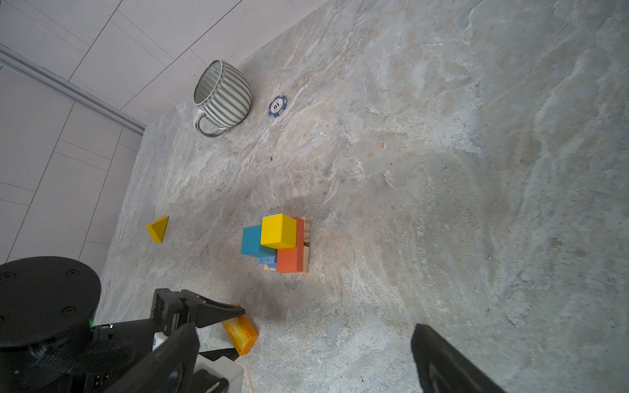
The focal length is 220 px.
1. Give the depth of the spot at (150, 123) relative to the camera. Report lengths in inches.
28.9 inches
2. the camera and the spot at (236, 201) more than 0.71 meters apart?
No
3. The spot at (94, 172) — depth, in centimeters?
68.0 centimeters
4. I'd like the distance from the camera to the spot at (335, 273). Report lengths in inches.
9.9 inches
